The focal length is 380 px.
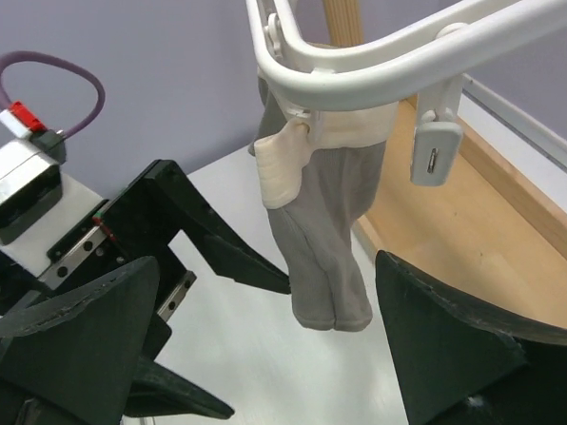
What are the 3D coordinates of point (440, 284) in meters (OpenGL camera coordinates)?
(0.045, -0.021, -0.107)

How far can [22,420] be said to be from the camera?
0.230 ft

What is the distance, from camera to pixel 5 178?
179 millimetres

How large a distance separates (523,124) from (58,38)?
74.8 cm

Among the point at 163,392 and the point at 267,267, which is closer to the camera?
the point at 163,392

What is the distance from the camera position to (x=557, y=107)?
0.596 metres

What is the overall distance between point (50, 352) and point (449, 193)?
60.2 centimetres

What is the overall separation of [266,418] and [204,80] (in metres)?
0.531

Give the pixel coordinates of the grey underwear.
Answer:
(329,240)

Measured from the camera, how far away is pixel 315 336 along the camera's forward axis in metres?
0.518

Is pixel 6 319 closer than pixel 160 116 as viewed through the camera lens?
Yes

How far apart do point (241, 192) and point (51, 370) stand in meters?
0.616

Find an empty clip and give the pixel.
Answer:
(434,149)

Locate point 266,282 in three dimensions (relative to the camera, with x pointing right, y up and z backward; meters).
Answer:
(-0.012, -0.050, -0.267)

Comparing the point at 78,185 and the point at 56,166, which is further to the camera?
the point at 78,185

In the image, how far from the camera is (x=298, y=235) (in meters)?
0.216

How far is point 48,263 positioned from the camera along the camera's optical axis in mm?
209

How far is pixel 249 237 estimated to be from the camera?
631 millimetres

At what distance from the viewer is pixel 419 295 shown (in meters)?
0.103
